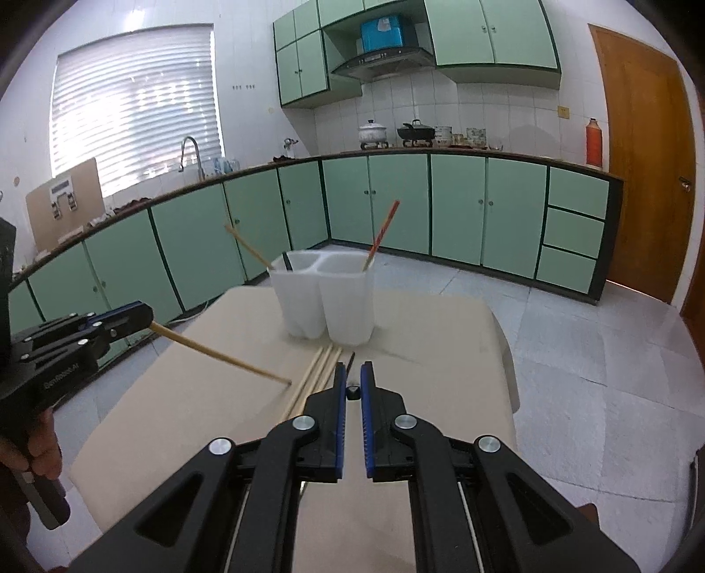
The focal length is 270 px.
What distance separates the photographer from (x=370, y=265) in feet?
1.168

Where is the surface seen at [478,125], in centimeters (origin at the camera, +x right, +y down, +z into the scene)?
(95.4, -132.2, 157.9)

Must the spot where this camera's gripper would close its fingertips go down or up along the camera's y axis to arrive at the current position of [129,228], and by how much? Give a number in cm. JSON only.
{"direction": "up", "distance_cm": 42.5}

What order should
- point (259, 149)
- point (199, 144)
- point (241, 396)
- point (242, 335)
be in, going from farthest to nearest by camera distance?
point (259, 149), point (199, 144), point (242, 335), point (241, 396)

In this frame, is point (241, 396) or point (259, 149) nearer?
point (241, 396)

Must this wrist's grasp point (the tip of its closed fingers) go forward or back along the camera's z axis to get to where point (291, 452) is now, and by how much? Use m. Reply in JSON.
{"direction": "back", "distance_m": 0.065}

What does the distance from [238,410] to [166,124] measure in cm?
220.8

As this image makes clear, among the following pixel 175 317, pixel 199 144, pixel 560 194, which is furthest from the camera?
pixel 199 144

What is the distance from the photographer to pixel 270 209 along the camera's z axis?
1775 millimetres

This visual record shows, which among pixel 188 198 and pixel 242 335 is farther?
pixel 188 198

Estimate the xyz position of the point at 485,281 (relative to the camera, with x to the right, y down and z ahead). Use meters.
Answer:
(0.831, -0.117, 1.544)

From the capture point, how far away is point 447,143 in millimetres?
1443

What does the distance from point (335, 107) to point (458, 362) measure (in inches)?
110.28

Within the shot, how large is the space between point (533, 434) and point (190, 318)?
187.2cm

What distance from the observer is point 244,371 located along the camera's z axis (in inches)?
14.74

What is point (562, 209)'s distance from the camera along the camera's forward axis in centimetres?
109.1

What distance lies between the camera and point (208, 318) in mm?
517

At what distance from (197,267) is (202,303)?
0.244 metres

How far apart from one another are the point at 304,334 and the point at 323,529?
0.975ft

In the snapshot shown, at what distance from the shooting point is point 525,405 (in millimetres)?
778

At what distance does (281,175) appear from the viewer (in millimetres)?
1772

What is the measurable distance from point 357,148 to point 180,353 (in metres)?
2.518

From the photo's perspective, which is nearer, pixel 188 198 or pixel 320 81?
pixel 188 198

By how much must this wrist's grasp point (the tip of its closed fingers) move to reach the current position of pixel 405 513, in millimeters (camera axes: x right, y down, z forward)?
(47, 159, 58)

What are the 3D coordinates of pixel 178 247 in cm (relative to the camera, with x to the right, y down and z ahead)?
(-102.0, -31.1, 133.1)

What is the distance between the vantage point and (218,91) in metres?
1.555

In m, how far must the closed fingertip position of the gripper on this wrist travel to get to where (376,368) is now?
0.241
